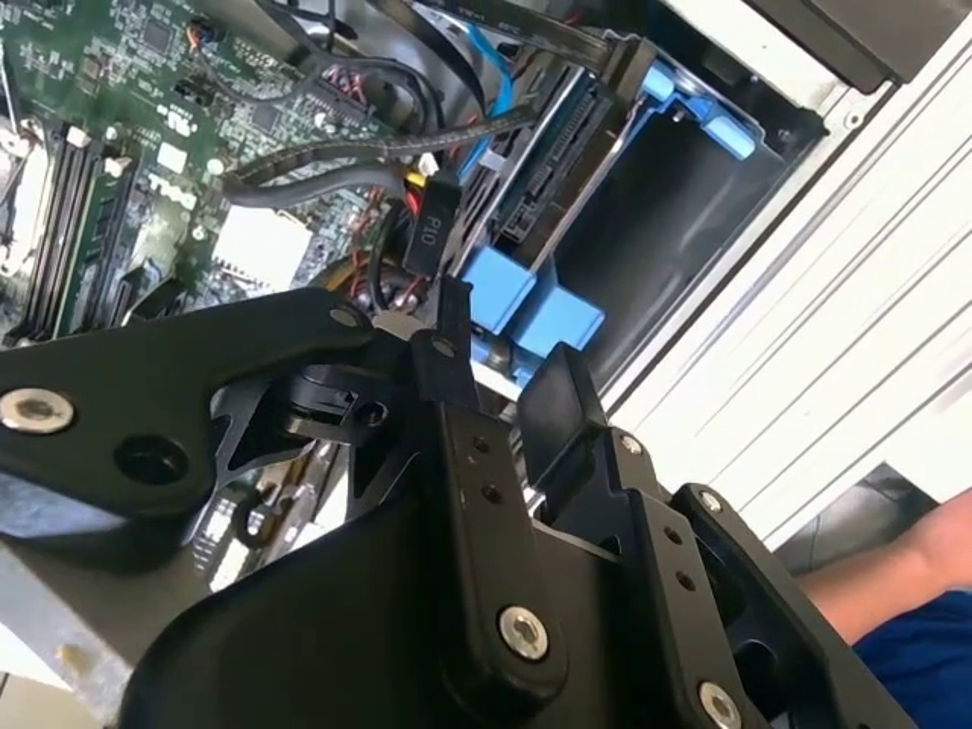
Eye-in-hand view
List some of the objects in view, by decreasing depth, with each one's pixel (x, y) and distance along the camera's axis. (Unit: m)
green circuit board: [123, 75], 0.301 m
black cable: [301, 87], 0.296 m
black cable: [389, 227], 0.291 m
blue cable: [503, 102], 0.225 m
blue plastic latch: [552, 315], 0.212 m
blue plastic latch: [500, 286], 0.205 m
blue plastic latch: [716, 122], 0.172 m
black cable: [278, 164], 0.169 m
blue plastic latch: [659, 84], 0.167 m
black cable: [389, 178], 0.139 m

